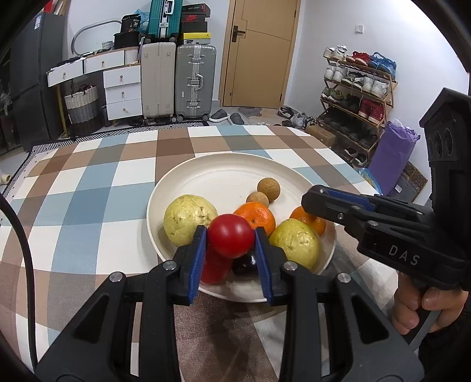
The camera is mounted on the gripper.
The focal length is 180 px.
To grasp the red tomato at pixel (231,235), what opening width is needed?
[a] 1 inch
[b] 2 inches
a
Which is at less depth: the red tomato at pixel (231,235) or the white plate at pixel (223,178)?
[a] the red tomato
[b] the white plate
a
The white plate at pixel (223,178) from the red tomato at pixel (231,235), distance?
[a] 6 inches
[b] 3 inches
a
